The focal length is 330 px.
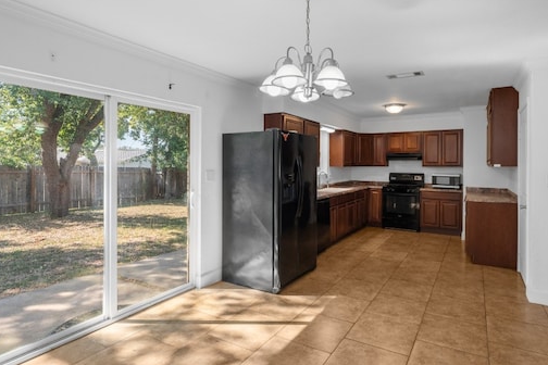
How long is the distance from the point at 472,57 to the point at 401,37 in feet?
3.20

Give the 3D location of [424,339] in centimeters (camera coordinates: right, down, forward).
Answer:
(119, 123, 257)

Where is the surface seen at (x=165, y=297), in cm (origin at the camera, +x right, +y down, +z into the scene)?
(-110, 117, 358)

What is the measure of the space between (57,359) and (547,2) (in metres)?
4.12

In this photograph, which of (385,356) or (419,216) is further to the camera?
(419,216)

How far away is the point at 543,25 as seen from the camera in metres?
2.22

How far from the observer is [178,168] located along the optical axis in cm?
373

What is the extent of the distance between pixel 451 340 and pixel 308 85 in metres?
2.25

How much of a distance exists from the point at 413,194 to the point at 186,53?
4915 millimetres

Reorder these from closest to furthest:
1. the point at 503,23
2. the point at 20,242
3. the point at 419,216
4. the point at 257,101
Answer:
the point at 503,23 < the point at 20,242 < the point at 257,101 < the point at 419,216

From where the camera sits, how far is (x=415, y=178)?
22.2 ft

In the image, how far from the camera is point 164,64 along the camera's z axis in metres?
3.32

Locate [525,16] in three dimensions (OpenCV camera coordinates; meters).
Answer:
(1.77, -1.16, 2.09)

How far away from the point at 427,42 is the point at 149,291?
3.56 m

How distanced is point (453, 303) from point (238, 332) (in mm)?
2094

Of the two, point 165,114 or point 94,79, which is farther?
point 165,114

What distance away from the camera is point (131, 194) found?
3299 mm

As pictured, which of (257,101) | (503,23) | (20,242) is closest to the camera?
(503,23)

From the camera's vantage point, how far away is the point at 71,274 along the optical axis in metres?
2.96

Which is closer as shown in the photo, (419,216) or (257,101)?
(257,101)

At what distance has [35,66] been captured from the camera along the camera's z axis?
8.00ft

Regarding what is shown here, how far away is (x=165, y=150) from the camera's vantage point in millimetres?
3607

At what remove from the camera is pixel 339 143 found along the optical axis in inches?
261
